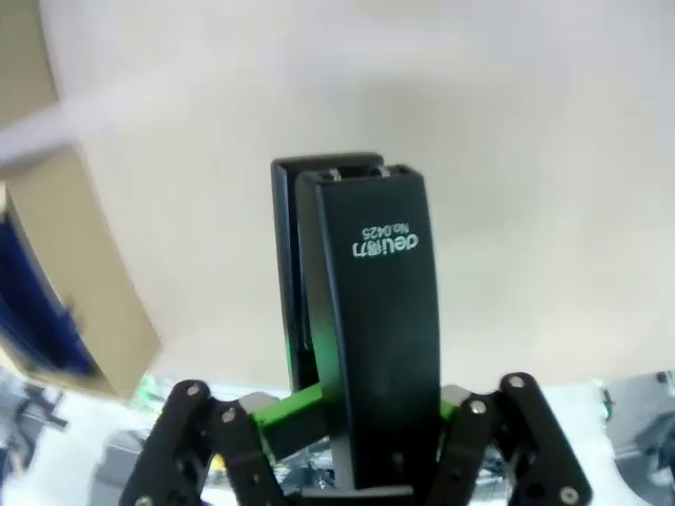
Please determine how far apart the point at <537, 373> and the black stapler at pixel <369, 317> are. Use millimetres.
Just about 335 millimetres.
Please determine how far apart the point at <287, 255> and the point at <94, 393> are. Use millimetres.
Just about 325 millimetres.
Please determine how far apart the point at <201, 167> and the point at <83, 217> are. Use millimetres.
Just about 117 millimetres.
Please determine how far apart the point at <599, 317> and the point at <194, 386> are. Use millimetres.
Just about 343 millimetres.
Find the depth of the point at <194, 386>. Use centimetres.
11.7 centimetres, roughly.
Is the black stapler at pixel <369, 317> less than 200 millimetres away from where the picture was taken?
Yes.
